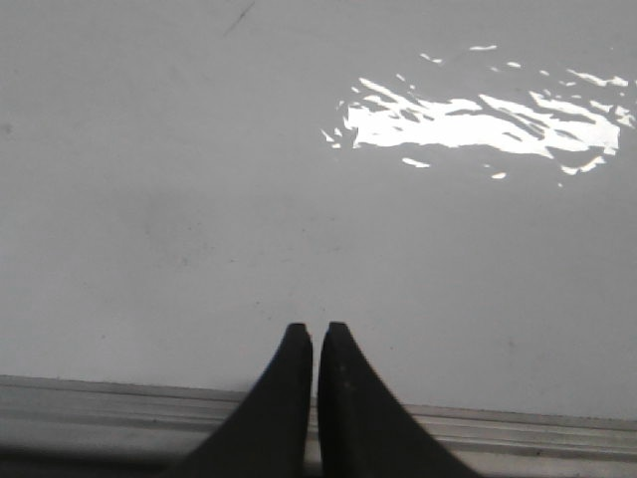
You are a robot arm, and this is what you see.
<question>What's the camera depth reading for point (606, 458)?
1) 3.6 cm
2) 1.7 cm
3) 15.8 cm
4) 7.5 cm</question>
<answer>3</answer>
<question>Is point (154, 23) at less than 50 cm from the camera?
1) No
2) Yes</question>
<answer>2</answer>
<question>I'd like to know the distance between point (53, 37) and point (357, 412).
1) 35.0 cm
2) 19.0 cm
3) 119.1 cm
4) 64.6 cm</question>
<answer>2</answer>
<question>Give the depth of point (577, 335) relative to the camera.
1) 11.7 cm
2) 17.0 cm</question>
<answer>2</answer>
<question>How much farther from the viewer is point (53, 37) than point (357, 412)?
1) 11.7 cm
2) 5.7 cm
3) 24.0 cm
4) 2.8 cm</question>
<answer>1</answer>
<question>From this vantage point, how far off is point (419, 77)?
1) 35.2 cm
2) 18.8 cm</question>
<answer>2</answer>
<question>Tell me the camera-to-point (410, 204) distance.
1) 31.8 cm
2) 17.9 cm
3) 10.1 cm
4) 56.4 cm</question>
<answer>2</answer>
